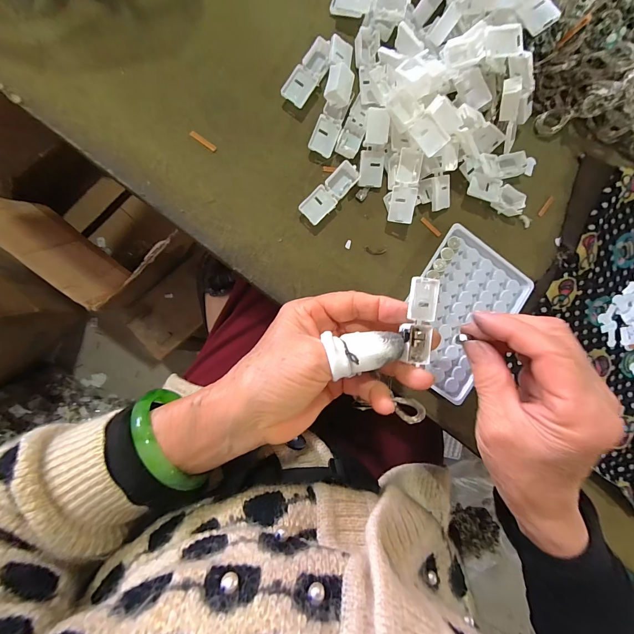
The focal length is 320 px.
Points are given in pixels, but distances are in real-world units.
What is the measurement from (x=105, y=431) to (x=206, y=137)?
0.224 m

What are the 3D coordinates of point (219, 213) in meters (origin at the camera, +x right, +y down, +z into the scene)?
(-0.077, -0.082, 0.253)

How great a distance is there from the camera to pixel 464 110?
0.241 metres

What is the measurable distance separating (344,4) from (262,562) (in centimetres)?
38.5

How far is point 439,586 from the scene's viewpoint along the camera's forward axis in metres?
0.218

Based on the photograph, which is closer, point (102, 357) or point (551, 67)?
point (551, 67)

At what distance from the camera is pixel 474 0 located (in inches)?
9.59

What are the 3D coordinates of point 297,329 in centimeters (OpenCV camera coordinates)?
(-1.2, 0.8, 20.4)

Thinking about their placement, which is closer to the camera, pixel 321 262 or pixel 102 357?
pixel 321 262

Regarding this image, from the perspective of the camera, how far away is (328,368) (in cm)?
18.4

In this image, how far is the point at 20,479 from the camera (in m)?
0.192

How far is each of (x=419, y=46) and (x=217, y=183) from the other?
0.184 metres

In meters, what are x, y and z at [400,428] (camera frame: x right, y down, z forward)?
(0.101, 0.135, 0.388)

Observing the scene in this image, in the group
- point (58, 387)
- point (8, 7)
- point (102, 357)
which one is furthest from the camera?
point (102, 357)

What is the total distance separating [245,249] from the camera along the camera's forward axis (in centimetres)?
25.5

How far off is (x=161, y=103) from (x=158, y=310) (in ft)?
1.717

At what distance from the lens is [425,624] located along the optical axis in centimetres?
14.7

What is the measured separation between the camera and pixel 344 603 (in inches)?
5.86

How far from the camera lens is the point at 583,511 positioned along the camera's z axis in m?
0.209

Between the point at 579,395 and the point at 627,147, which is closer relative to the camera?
the point at 579,395

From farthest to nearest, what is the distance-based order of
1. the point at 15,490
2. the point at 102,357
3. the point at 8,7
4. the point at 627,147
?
1. the point at 102,357
2. the point at 627,147
3. the point at 8,7
4. the point at 15,490

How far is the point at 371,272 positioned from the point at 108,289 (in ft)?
1.991

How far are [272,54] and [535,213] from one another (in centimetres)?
26.3
